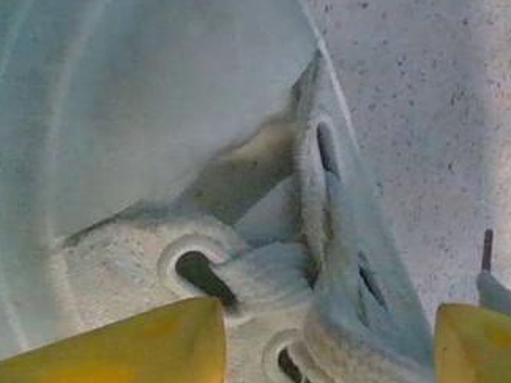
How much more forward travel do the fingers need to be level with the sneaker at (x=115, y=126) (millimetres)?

Around 22mm

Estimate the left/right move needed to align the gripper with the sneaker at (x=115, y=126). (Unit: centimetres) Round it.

4cm left

